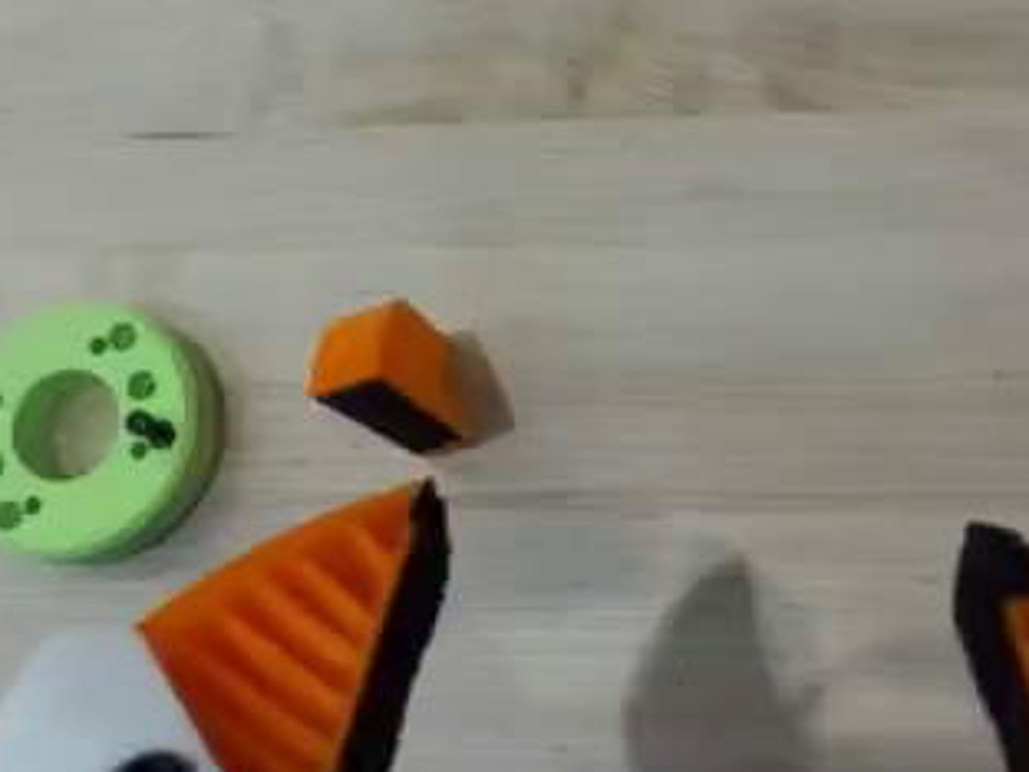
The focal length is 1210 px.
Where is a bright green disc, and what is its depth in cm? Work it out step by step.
Pixel: (97, 516)
Edge pixels: (84, 305), (84, 559)
Size in pixels = 559 - 305 = 254 px
Real size ≈ 8.6 cm
Depth = focal length × real size / size in pixels = 1210 × 8.6 / 254 = 41.0 cm
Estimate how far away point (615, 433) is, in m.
0.396
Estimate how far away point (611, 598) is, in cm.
38.7
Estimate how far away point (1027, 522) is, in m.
0.375
